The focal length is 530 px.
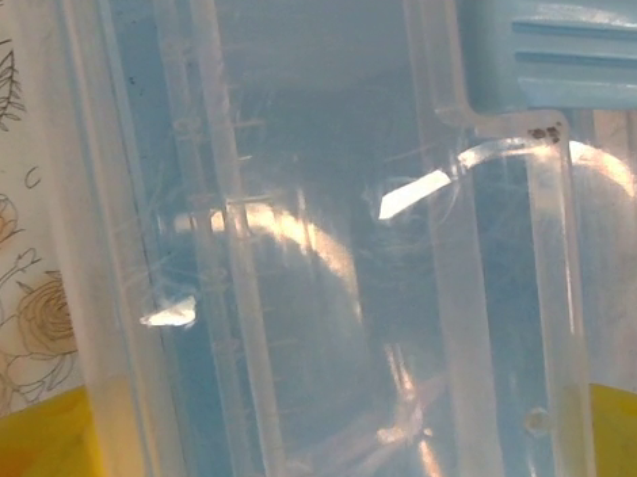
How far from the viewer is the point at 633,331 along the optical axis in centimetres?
26.8

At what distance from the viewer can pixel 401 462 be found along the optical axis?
0.766ft

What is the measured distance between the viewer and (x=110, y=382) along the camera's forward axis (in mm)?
195

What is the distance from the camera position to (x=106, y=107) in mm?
190

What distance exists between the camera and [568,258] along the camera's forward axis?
260 millimetres

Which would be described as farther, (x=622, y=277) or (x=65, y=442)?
(x=622, y=277)

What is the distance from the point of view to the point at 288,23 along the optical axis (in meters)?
0.212

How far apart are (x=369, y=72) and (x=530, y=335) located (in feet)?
0.485

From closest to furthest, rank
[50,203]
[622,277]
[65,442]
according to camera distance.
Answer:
1. [65,442]
2. [50,203]
3. [622,277]

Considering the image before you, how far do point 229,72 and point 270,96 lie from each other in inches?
0.71

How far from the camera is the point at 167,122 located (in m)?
0.198

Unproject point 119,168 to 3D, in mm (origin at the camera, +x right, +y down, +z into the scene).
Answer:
(-71, -25, 193)

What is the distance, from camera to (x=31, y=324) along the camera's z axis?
0.187 m

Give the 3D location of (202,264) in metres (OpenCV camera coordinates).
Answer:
(-0.044, 0.010, 0.204)

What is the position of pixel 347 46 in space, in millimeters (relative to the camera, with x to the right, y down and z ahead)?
(13, -82, 222)

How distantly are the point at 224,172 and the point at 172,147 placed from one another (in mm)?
21

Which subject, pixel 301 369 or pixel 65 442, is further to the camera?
pixel 301 369

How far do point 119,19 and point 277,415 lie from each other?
0.160 metres

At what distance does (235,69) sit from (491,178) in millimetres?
127

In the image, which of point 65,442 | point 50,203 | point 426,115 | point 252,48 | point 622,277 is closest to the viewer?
point 65,442

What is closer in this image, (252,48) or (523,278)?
(252,48)

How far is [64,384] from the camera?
0.192 m

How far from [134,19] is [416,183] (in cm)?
13.1
